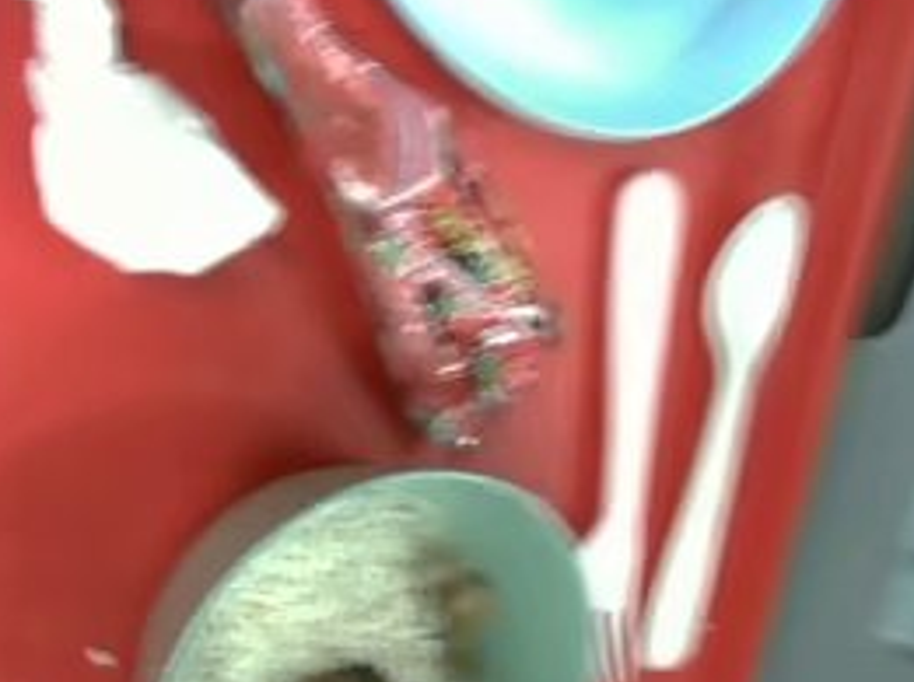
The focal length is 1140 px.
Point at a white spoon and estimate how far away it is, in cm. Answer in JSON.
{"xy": [754, 274], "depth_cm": 35.3}
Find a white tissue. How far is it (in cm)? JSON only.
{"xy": [155, 197], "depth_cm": 22.5}
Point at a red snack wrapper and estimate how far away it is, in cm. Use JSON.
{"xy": [435, 236], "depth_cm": 29.0}
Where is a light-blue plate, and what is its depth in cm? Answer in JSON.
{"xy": [614, 54], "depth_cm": 30.5}
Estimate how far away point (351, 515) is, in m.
0.288
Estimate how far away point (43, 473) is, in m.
0.252
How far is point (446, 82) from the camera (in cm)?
28.5
